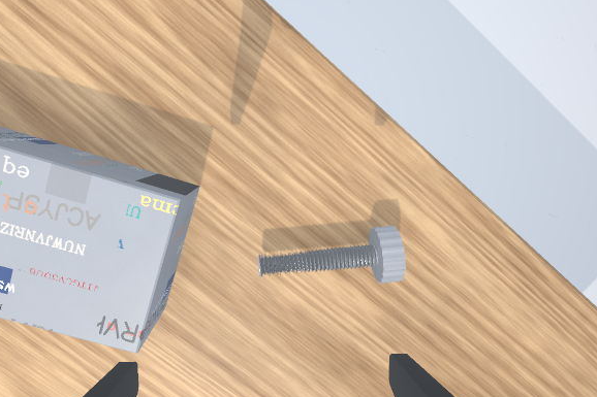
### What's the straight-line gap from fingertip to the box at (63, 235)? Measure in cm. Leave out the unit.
10.7

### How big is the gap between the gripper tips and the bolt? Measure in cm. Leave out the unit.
10.6

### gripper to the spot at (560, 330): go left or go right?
right

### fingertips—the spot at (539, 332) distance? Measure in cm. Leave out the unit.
19.9

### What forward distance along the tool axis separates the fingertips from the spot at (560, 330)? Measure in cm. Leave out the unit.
10.7

